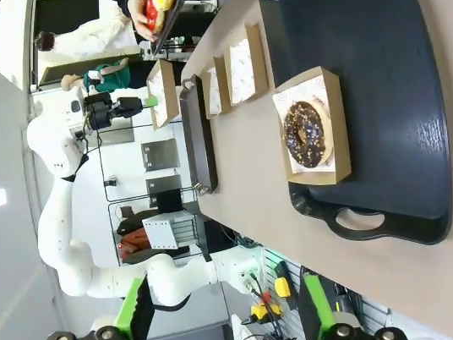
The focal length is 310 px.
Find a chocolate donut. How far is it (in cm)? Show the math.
Position in the image: (304, 133)
Endpoints: (300, 101), (308, 167)
Apparent size = √((308 - 300)² + (167 - 101)²) = 66 px
True size ≈ 9.2 cm
Distance from the camera = focal length · true size / apparent size = 310 · 9.2 / 66 = 43.2 cm
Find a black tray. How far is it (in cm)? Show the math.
Position in the image: (204, 161)
Endpoints: (189, 78), (206, 192)
Apparent size = √((206 - 189)² + (192 - 78)²) = 115 px
True size ≈ 41.0 cm
Distance from the camera = focal length · true size / apparent size = 310 · 41.0 / 115 = 110.5 cm
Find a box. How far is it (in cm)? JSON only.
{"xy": [313, 90], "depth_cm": 36.3}
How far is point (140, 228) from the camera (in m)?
4.02
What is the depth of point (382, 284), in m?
0.34
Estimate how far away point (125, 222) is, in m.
3.94
